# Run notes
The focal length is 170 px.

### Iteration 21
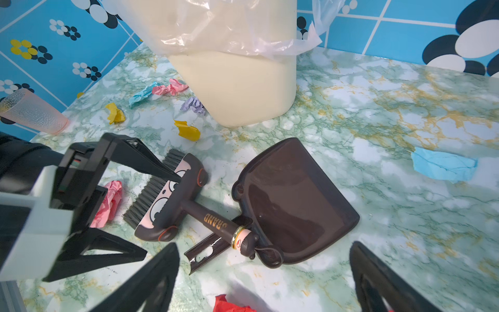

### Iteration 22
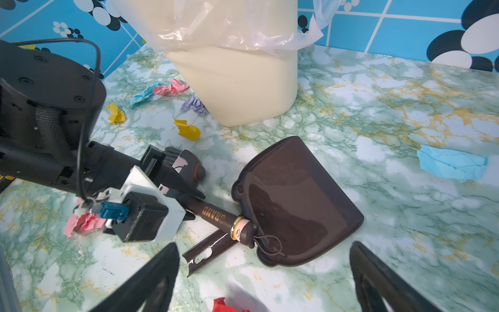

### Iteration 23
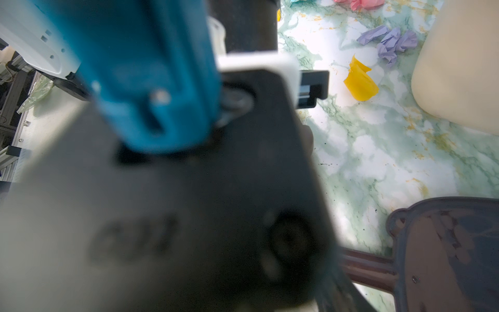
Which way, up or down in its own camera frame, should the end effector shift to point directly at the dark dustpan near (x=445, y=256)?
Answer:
Down.
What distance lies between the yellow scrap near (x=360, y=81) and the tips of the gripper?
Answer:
~233 millimetres.
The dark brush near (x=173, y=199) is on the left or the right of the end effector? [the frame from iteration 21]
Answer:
Left.
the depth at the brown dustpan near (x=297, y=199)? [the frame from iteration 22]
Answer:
~265 millimetres.
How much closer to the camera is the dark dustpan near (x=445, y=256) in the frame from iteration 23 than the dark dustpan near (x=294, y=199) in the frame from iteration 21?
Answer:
98 millimetres.
